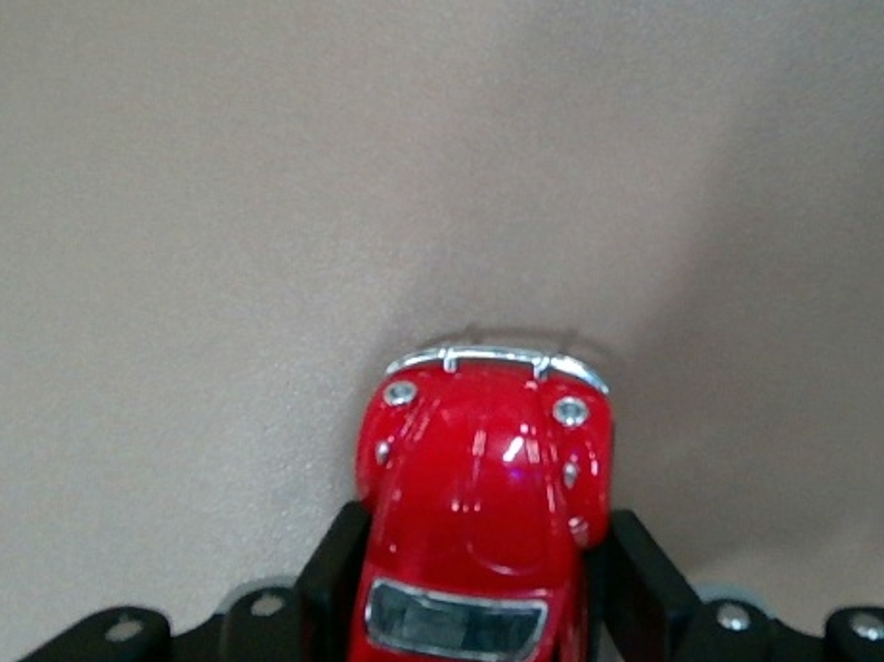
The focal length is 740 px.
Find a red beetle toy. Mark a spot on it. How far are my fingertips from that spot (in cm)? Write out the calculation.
Where the fingertips would meet: pixel (497, 542), depth ≈ 16.4 cm
Red beetle toy: pixel (485, 441), depth ≈ 12.5 cm
Forward = object depth − fingertip depth = 12.5 − 16.4 = -3.9 cm
Right of the fingertips ≈ 0.1 cm
Down from the fingertips ≈ -3.1 cm
Straight-line distance = √(forward² + right² + down²) = √((-3.9)² + 0.1² + (-3.1)²) = 5.0 cm
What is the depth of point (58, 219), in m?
0.159
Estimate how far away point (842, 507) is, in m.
0.147
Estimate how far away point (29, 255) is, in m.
0.160
